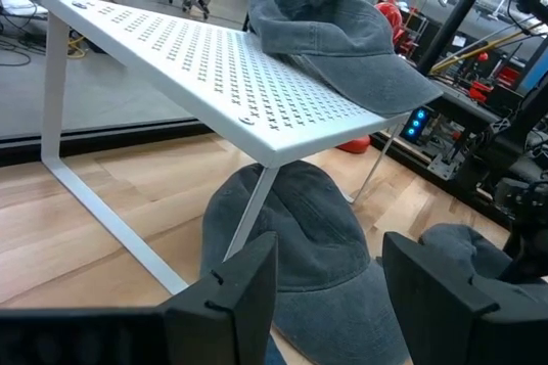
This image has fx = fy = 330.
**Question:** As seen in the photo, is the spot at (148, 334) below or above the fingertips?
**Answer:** below

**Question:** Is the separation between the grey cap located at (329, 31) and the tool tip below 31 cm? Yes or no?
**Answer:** yes

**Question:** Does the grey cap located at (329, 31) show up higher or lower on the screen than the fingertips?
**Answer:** higher

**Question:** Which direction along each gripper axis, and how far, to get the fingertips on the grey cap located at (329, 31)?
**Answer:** right 1.4 cm, up 8.5 cm and forward 22.9 cm

